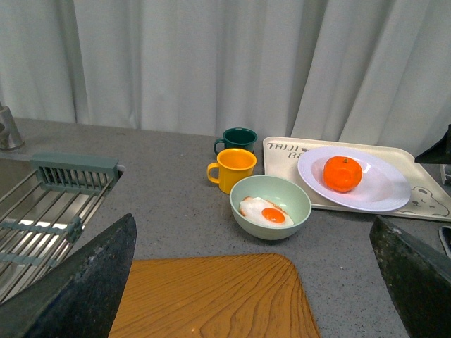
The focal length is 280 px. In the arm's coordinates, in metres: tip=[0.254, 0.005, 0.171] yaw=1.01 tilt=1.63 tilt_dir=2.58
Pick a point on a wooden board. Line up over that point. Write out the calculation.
Wooden board: pixel (211, 298)
Where the gripper would land: below the image
Offset right in the image ≈ -0.021 m
Offset up in the image ≈ 0.166 m
Image right, in the arm's axes = (cos(yaw), sin(yaw)) = (cos(1.01), sin(1.01)) = (0.532, 0.847)
Image up, in the arm's axes = (-sin(yaw), cos(yaw)) = (-0.847, 0.532)
Move = offset right × image right + offset up × image up = -0.021 × (0.532, 0.847) + 0.166 × (-0.847, 0.532) = (-0.152, 0.071) m
New position = tip + move = (0.254, 0.005) + (-0.152, 0.071) = (0.102, 0.076) m
Length of the move = √((-0.152)² + 0.071²) = 0.168 m
Lined up to begin with (within 0.02 m)? 0.168 ≥ 0.02, so no
